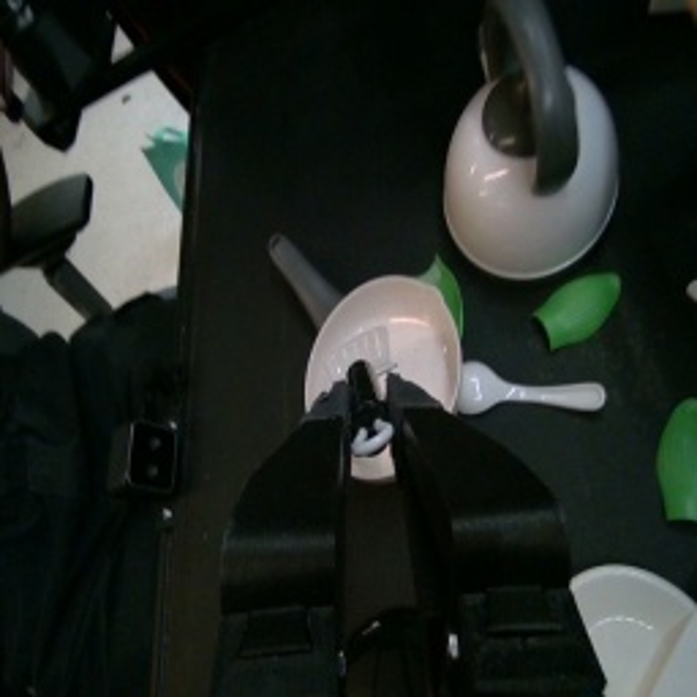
Operator: I need the actual distance from pixel (654, 559) to pixel (202, 597), not the on-screen one. [centimeters]
Robot: 31.7
Operator: What distance separates pixel (91, 137) from the camera in centimeters?
Robot: 191.1
Operator: In this picture, how far from the camera is pixel (170, 366) in centimeters?
Robot: 42.1
Operator: Find the distance between pixel (654, 559) and the camera. [centimeters]
Robot: 25.3
